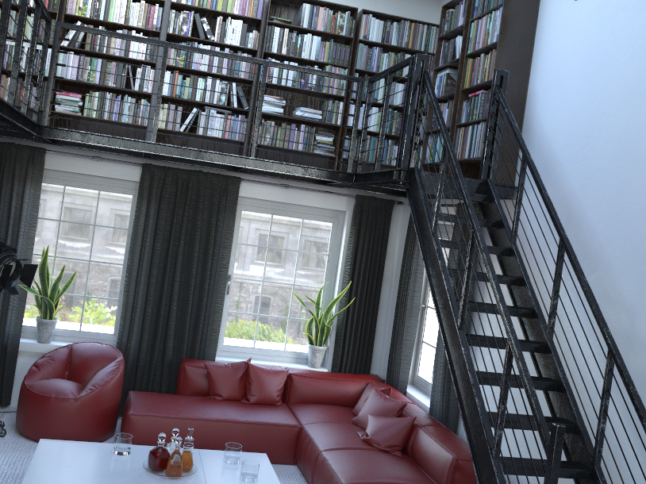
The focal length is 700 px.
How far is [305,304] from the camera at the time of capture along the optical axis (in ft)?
23.6

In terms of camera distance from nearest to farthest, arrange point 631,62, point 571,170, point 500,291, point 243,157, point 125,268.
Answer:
point 500,291 < point 631,62 < point 571,170 < point 243,157 < point 125,268

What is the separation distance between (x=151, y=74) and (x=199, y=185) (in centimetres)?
110

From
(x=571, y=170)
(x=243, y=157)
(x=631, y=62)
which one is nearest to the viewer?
(x=631, y=62)

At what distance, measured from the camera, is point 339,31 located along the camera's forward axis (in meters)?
6.69

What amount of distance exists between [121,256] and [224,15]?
8.17 ft

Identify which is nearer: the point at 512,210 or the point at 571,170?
the point at 571,170

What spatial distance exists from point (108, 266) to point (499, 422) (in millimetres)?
4365

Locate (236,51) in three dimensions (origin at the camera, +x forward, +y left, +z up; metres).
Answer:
(6.65, 0.83, 1.82)

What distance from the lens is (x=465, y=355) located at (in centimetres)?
389

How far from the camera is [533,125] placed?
5.15m

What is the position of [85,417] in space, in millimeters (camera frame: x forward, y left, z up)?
(5647, 1916, -1416)

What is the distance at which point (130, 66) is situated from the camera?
623cm

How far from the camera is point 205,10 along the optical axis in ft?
21.0

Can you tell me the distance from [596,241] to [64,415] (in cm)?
415

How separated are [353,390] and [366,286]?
102cm

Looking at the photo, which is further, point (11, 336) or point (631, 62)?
point (11, 336)

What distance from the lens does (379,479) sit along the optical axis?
492cm

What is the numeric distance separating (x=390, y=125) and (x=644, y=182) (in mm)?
3200

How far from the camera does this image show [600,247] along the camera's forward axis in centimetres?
427

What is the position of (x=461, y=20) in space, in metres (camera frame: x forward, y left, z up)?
(5.93, -1.17, 1.88)

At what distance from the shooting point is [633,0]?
4234 millimetres

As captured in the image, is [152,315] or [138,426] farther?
[152,315]
